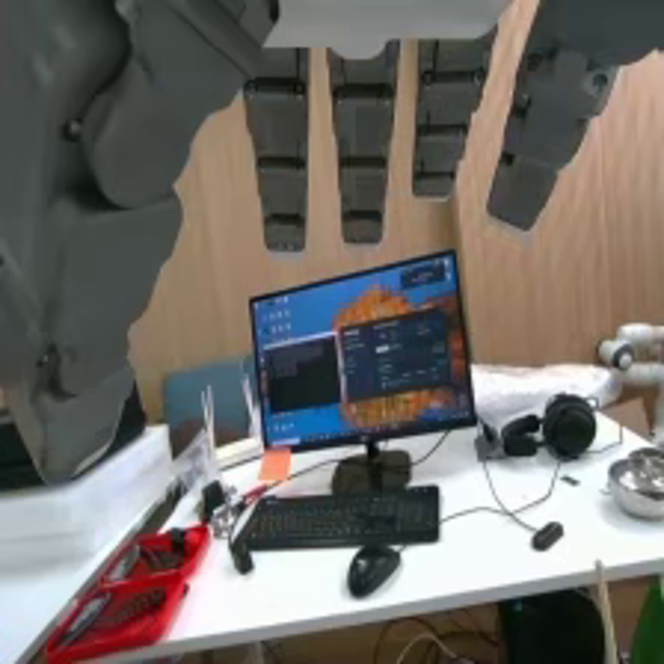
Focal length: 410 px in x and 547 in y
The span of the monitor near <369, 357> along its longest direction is 21.2 in.
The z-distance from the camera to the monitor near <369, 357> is 40.6 in.
